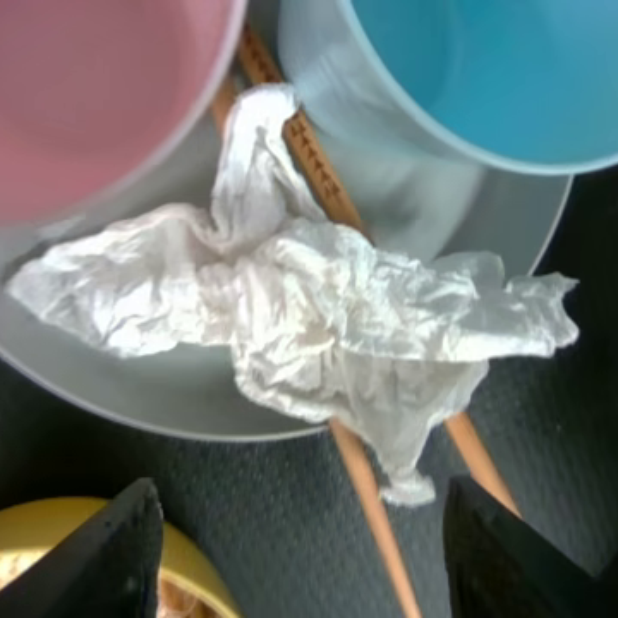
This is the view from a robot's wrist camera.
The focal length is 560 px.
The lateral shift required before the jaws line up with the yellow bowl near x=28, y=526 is 7.0 cm left.
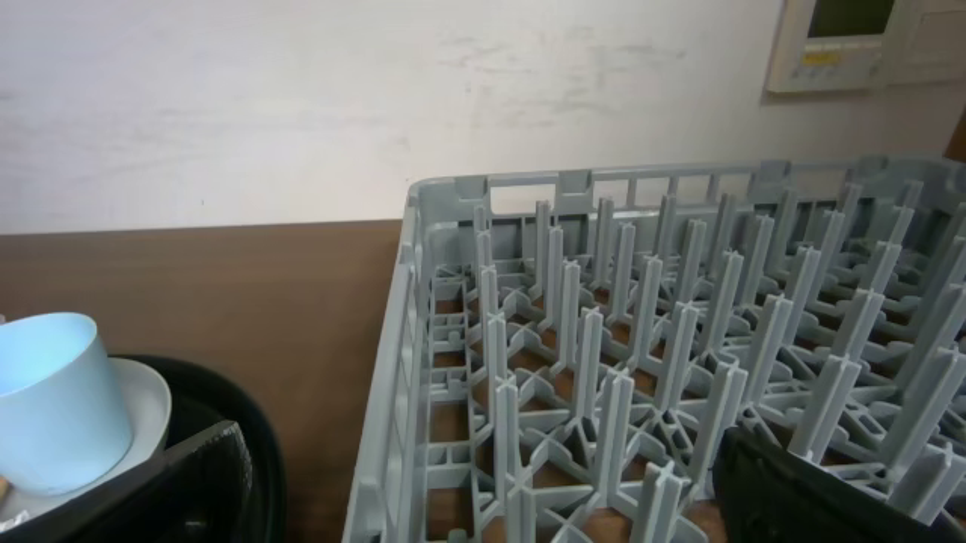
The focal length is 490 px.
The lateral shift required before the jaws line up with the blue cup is 21.8 cm left.
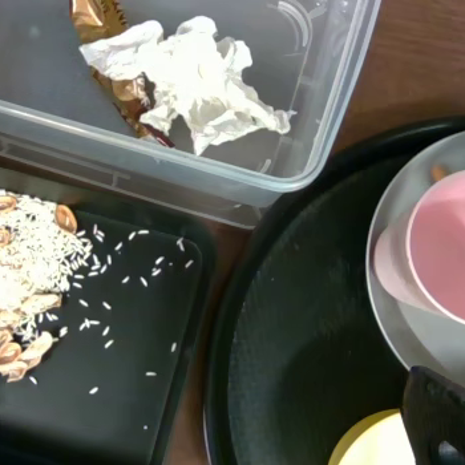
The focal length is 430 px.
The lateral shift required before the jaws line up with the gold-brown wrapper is 6.4 cm left.
